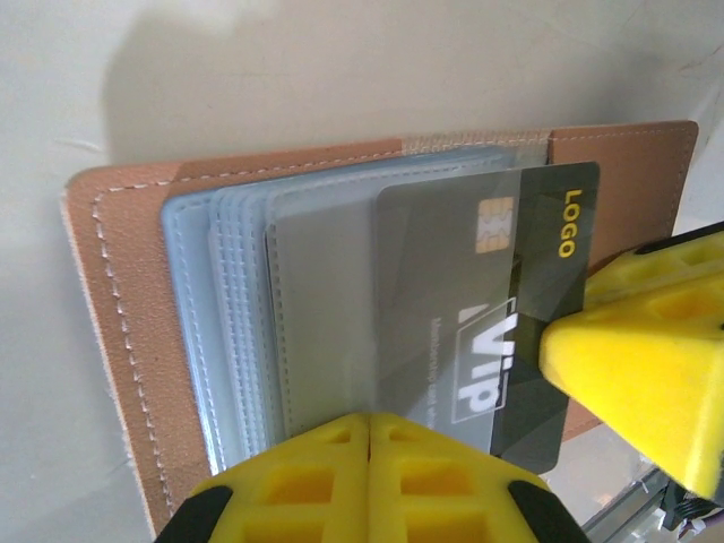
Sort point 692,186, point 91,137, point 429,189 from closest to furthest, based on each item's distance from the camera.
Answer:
point 91,137
point 429,189
point 692,186

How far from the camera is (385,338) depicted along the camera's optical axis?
87 millimetres

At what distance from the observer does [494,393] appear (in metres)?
0.107

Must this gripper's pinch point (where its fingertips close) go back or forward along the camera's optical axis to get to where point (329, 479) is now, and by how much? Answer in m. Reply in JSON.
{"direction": "back", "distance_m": 0.024}

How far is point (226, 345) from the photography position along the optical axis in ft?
0.239

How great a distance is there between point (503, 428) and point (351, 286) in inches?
2.47

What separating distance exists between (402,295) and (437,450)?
2.8 centimetres

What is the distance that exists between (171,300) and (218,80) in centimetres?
3.5

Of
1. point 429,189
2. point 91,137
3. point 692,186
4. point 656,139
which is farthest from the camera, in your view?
point 692,186

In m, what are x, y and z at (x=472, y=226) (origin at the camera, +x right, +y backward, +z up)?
(0.022, -0.089, 0.009)

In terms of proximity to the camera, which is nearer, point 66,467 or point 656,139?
point 66,467

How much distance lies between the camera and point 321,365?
0.080 meters

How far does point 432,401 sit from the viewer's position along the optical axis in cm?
9.9

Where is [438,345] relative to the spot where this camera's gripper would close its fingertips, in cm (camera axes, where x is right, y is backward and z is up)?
(1.5, -0.1, 1.9)

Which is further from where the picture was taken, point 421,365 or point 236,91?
point 421,365

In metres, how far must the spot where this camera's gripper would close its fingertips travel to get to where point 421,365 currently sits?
0.018

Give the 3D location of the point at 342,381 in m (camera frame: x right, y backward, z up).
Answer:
(-0.004, -0.085, -0.021)

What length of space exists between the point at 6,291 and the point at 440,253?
0.230 ft

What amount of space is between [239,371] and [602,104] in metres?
0.122

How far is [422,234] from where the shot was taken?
83 millimetres

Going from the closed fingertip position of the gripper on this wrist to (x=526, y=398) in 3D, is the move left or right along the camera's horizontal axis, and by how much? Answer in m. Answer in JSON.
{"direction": "right", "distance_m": 0.040}

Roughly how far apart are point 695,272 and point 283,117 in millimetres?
98

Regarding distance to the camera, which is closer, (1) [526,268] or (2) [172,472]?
(2) [172,472]

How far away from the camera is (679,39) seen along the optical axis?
0.139 metres

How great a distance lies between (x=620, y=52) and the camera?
4.90 inches

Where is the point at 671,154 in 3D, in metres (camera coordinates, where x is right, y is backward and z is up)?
(0.088, -0.125, 0.033)

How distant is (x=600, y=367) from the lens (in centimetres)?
9.4
